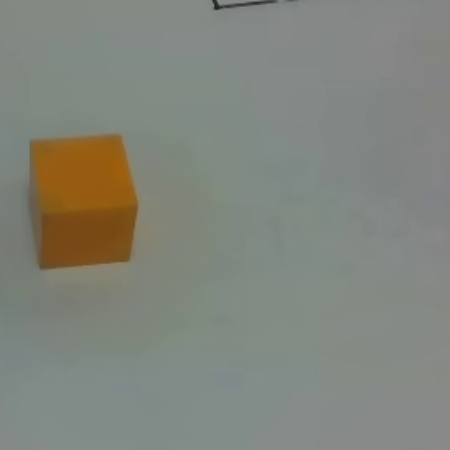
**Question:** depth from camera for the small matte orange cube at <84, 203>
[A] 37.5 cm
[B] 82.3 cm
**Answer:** A

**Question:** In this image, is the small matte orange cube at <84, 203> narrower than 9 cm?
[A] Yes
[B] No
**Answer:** A

